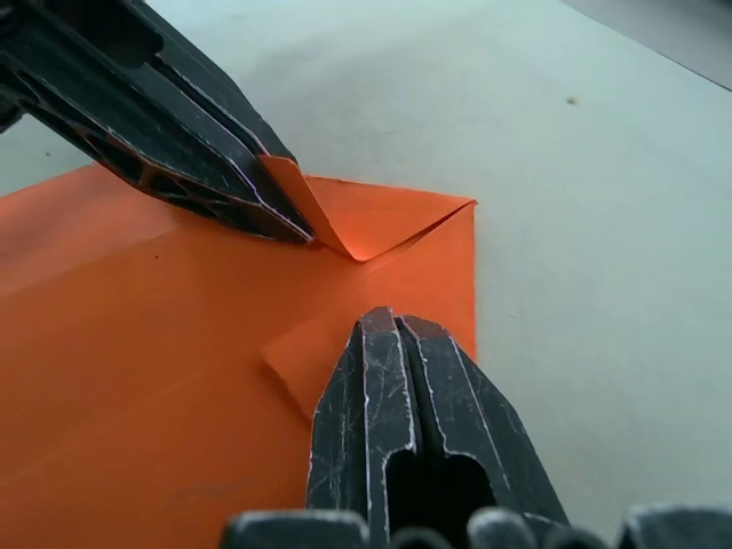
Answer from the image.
the spot at pixel x=499, y=144 camera range = 16cm
farther from viewpoint the spot at pixel x=652, y=426 vs the spot at pixel x=455, y=158 = the spot at pixel x=455, y=158
camera-nearest of the spot at pixel x=220, y=357 and the spot at pixel x=331, y=144 = the spot at pixel x=220, y=357
the spot at pixel x=220, y=357 / the spot at pixel x=331, y=144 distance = 9cm
